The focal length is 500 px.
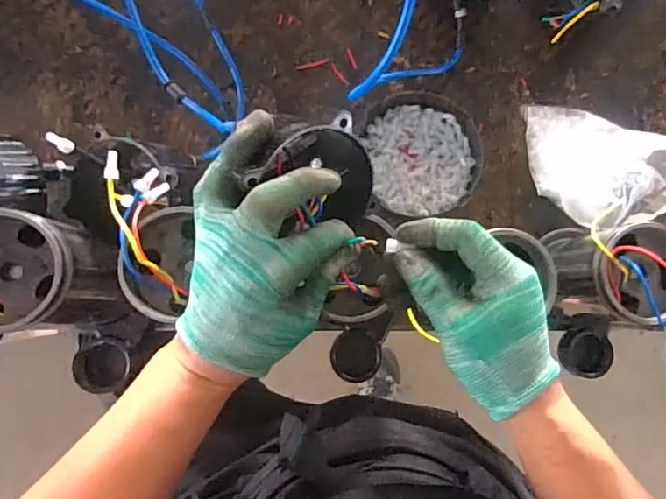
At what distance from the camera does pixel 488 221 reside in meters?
0.588

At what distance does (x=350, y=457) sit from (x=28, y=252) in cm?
29.8

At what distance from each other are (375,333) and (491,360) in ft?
0.812

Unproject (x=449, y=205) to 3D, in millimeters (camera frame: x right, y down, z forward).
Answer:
(134, -51, 561)

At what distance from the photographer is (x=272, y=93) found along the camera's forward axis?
1.986 ft

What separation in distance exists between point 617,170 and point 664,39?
0.829ft

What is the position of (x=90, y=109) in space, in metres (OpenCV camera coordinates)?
(-0.262, -0.155, 0.613)

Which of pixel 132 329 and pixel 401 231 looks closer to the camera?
pixel 401 231

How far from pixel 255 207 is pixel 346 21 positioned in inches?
15.89

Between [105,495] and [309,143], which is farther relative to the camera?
[309,143]

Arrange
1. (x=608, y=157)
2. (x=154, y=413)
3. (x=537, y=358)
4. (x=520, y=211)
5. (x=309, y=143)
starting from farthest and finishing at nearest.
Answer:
(x=520, y=211)
(x=608, y=157)
(x=309, y=143)
(x=154, y=413)
(x=537, y=358)

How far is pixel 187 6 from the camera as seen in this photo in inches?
23.83

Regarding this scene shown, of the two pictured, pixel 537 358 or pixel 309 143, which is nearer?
pixel 537 358

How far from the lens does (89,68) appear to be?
2.016ft

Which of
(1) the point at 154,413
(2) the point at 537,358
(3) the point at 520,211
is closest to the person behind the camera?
(2) the point at 537,358

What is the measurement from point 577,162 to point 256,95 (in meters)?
0.374

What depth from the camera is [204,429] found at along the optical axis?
355 mm

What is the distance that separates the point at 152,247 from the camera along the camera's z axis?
419mm

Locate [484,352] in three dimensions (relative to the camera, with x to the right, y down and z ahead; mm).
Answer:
(96, 65, 305)

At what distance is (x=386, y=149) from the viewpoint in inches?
22.92

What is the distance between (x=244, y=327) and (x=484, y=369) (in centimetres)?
15.3

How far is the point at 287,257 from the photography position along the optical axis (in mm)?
323

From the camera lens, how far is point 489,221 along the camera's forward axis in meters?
0.589
